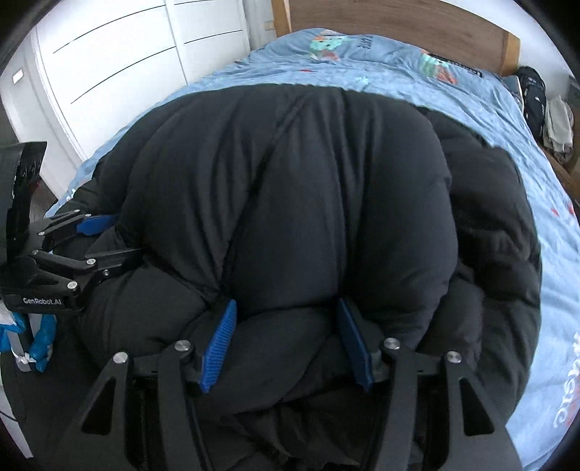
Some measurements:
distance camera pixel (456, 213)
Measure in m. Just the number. 0.111
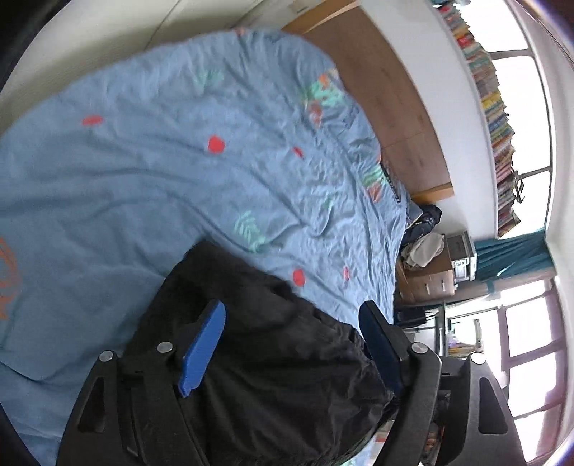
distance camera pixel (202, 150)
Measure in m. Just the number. 0.367
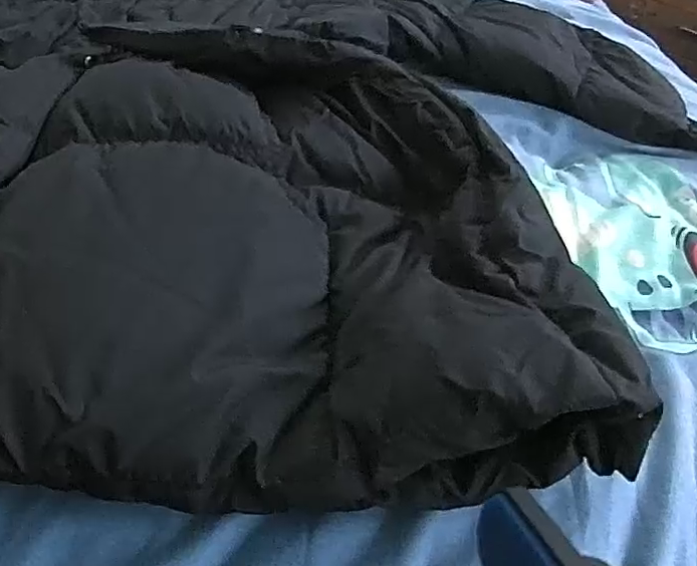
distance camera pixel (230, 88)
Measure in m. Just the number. 0.352
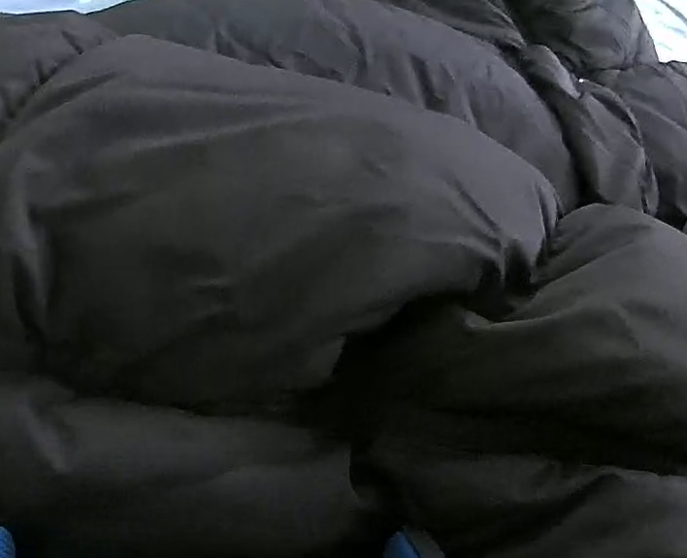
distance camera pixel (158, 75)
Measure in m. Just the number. 0.125
